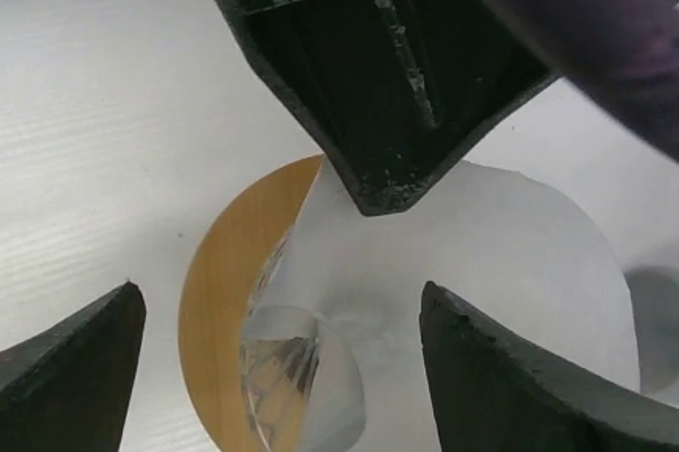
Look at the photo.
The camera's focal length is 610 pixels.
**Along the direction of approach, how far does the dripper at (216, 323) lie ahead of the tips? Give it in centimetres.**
1.9 centimetres

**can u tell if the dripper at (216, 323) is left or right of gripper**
left

